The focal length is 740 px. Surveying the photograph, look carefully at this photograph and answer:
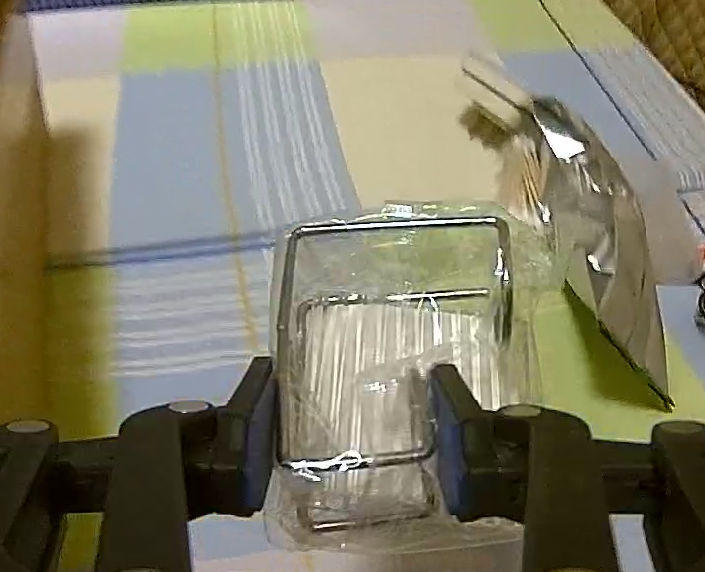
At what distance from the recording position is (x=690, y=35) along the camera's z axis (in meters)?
0.87

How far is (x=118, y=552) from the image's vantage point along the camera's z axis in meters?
0.07

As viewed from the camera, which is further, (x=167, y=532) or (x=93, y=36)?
(x=93, y=36)

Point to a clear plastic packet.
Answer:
(395, 334)

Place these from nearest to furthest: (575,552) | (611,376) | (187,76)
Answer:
(575,552) < (611,376) < (187,76)

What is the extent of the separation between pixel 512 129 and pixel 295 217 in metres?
0.15

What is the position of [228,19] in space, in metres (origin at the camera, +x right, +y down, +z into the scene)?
(-0.101, -0.212, 0.561)

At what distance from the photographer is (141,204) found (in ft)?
1.39

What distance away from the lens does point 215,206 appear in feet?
1.40

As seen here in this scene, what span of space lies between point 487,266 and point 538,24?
51.8 cm

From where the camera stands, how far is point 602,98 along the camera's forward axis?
543 mm

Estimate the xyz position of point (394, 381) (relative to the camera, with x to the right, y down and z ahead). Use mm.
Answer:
(8, 19, 149)

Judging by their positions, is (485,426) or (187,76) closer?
(485,426)

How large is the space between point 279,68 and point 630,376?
1.074 feet

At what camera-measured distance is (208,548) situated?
0.966ft

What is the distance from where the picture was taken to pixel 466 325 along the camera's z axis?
6.08 inches

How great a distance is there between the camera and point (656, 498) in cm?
9.0

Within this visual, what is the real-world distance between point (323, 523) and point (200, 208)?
0.31 m

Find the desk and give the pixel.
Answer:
(221, 126)
